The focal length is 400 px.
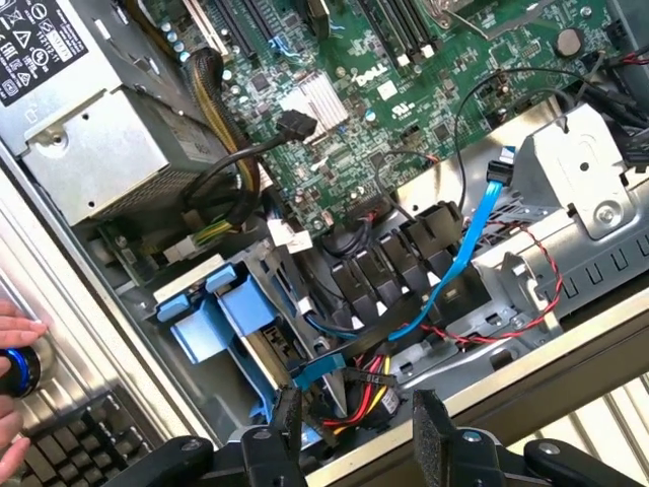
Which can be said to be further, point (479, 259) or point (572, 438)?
point (572, 438)

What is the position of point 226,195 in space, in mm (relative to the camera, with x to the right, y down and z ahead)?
(-82, -45, 338)

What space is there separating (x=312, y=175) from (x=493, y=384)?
21.5 centimetres

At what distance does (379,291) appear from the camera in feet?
0.929

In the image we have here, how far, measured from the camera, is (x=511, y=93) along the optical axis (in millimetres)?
335

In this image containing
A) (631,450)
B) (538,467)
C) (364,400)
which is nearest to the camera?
(538,467)

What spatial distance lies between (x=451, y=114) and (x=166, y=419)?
1.322 feet

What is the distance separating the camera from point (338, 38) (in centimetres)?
33.0

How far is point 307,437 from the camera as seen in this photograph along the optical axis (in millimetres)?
231

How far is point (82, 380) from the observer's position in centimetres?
40.3

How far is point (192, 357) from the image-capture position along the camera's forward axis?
0.728 ft

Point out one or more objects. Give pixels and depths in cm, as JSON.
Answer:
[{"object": "keyboard", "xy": [91, 435], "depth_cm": 37.0}, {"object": "blue carrier", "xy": [218, 316], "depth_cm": 23.4}]

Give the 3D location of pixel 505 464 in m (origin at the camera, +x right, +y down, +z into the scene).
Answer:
(0.042, 0.050, 0.092)

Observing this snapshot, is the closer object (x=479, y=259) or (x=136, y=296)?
(x=136, y=296)

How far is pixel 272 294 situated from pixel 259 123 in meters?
0.174

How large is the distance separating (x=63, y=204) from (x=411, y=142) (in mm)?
260

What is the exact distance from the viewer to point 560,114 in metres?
0.356

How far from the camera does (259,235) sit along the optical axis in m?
0.339
